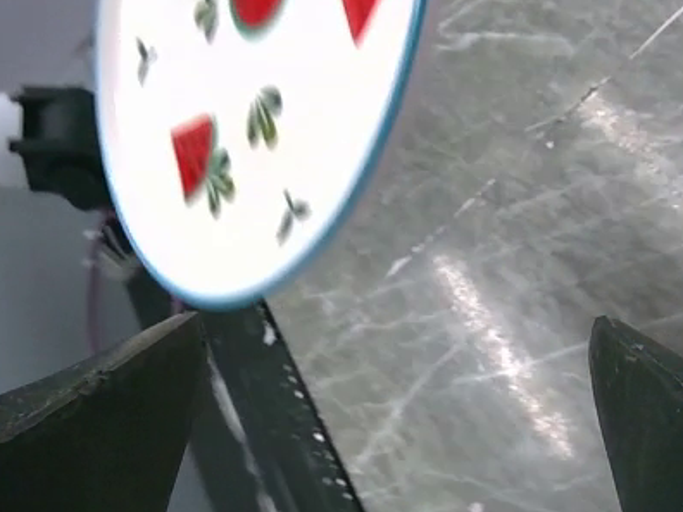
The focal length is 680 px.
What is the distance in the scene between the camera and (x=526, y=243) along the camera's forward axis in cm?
44.4

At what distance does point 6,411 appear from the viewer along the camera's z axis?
0.323ft

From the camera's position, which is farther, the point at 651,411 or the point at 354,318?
the point at 354,318

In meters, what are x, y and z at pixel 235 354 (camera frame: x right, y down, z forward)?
(-0.087, 0.081, 0.577)

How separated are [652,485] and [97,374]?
0.092m

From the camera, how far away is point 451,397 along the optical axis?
1.475 feet

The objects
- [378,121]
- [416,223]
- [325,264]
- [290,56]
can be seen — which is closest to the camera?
[378,121]

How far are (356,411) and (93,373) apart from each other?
39.6 cm

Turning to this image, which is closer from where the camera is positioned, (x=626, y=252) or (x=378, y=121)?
(x=378, y=121)

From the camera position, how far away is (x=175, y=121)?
0.850ft

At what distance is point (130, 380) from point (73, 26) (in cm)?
83.7

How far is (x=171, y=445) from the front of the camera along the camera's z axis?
13.6cm

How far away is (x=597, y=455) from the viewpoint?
1.254 feet

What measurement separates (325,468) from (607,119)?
31.3cm

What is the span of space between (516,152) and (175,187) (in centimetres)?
28.5

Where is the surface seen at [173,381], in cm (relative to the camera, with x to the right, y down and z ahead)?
(-3.2, 2.4, 13.6)

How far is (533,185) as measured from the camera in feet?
1.482

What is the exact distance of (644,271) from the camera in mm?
392

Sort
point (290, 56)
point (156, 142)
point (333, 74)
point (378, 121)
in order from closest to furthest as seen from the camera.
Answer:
point (378, 121)
point (333, 74)
point (290, 56)
point (156, 142)

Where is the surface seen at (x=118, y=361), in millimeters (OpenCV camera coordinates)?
(-37, 18, 119)

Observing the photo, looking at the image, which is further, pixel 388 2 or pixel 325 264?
pixel 325 264

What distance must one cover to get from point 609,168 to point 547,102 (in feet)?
0.231

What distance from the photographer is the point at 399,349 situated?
0.485 metres
